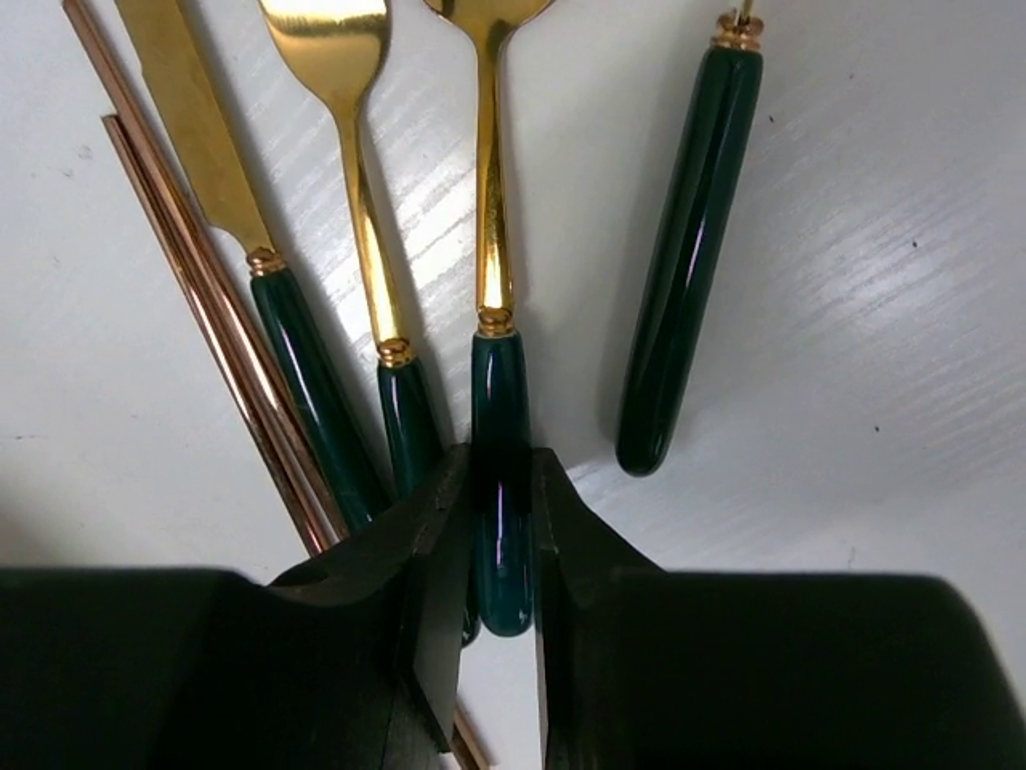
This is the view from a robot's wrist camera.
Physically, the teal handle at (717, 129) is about 8 cm in length.
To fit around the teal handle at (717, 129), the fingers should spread 1 cm.
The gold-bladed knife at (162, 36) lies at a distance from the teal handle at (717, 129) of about 11 cm.
